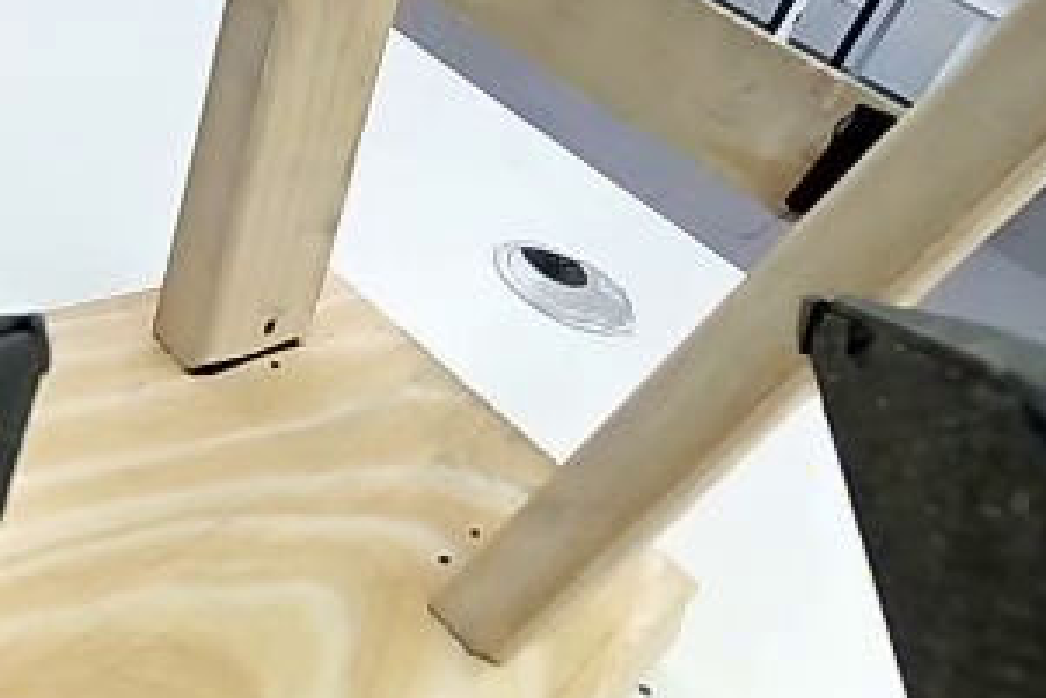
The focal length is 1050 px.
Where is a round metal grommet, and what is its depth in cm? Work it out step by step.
Position in the image: (561, 286)
Edge pixels: (495, 253), (629, 320)
Size in the image = √((629 − 495)² + (320 − 253)²) = 150 px
Physical size ≈ 5.6 cm
Depth = focal length × physical size / size in the image = 1050 × 5.6 / 150 = 39.2 cm
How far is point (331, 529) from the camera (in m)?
0.20
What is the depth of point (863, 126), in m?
0.16
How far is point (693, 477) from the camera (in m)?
0.17
